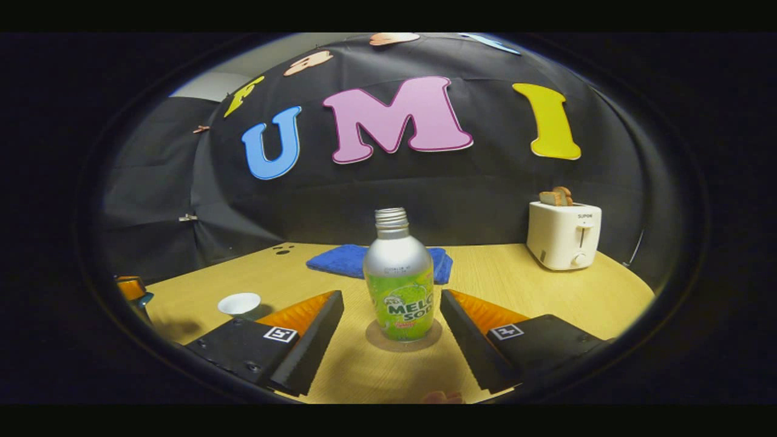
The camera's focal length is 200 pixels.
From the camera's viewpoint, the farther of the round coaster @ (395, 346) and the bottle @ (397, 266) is the round coaster.
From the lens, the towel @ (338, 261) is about 482 millimetres away.
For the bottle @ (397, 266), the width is 68 millimetres.
